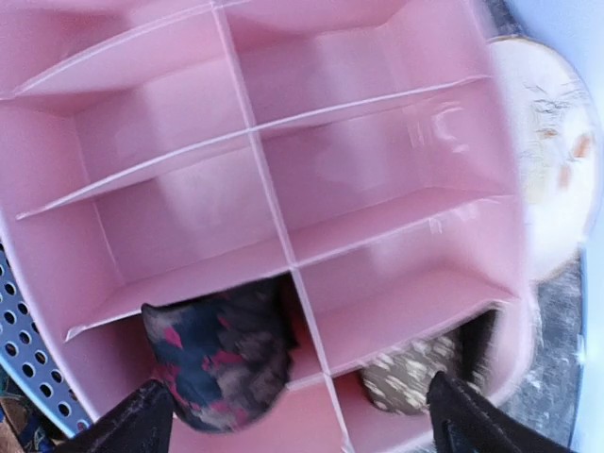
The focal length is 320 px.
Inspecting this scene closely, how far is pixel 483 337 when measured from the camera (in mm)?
150

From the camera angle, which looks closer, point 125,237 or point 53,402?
point 53,402

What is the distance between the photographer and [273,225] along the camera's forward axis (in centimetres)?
19.4

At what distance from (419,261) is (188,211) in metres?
0.154

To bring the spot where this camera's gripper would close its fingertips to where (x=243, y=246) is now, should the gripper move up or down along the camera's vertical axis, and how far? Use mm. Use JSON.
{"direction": "up", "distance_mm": 43}

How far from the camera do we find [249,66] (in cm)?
17.5

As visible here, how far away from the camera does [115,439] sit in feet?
0.196

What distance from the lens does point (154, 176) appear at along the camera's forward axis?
0.175 m

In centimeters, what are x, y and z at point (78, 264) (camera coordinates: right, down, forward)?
(-11.5, 2.0, 14.6)

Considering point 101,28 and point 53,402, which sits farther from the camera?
point 101,28

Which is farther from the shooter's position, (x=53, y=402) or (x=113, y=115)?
(x=113, y=115)

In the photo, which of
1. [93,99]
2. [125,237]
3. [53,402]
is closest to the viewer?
[53,402]

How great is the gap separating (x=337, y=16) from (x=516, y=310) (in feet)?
0.638

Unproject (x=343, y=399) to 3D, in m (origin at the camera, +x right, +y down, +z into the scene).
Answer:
(0.030, 0.102, 0.173)

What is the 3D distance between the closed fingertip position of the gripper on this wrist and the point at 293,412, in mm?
97

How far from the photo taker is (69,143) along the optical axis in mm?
159

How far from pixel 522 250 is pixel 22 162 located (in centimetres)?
25.1

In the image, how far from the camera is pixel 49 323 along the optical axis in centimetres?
11.2

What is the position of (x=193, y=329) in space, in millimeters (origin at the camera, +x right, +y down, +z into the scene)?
(-39, 39, 117)

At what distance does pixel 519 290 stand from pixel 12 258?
0.247 meters

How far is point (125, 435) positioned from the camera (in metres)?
0.064

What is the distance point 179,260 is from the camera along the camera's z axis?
0.190m

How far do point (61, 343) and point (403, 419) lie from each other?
0.182 metres

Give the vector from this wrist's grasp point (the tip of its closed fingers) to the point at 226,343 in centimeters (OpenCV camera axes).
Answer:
(-2.9, -0.8, 2.9)

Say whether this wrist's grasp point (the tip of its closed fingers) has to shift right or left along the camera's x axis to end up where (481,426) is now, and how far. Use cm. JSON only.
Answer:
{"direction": "right", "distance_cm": 4.5}

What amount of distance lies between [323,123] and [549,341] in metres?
0.331

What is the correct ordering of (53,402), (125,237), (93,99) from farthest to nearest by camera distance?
(125,237)
(93,99)
(53,402)
